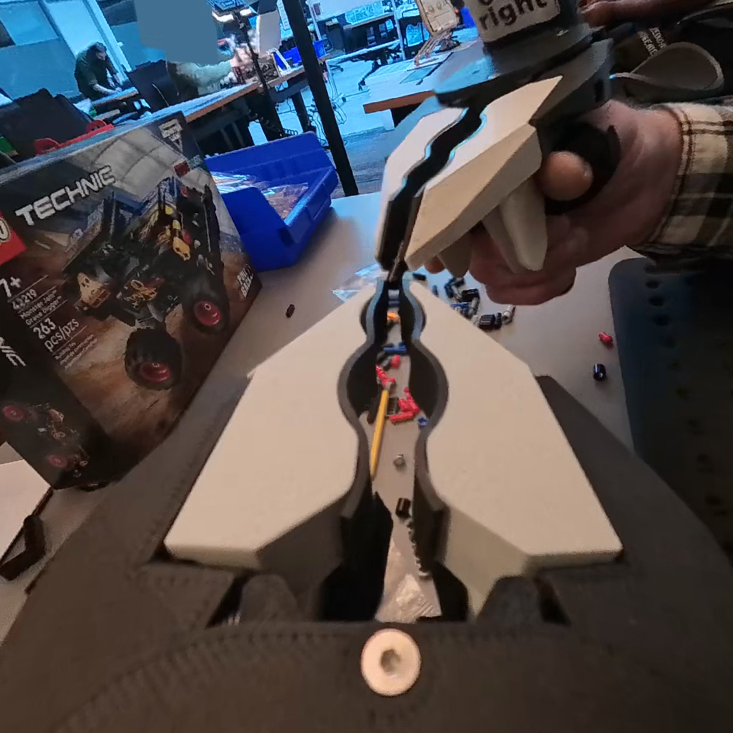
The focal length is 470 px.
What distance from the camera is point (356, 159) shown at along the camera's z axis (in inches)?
139.87

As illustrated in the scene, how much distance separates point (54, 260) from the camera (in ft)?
0.964

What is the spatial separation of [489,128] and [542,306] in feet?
0.744

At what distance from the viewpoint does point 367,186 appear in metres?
2.940

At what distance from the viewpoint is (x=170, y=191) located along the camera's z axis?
0.400 m

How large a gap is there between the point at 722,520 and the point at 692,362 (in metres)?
0.098

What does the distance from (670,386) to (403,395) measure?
0.163 meters

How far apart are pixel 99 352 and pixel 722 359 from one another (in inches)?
14.86

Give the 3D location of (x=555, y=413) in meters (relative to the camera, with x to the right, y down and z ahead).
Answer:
(0.035, 0.008, 0.085)

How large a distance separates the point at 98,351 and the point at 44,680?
30.0 cm

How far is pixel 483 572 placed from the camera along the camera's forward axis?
6.9 centimetres

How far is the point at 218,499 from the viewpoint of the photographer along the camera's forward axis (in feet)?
0.242

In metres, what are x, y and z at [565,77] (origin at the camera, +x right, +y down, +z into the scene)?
(0.074, -0.108, 0.164)

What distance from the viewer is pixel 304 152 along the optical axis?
65.4cm

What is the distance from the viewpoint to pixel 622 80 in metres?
0.428

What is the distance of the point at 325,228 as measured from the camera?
0.624 m

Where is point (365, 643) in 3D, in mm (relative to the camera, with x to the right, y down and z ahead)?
(0, 30, 53)

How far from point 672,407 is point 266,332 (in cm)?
33.9
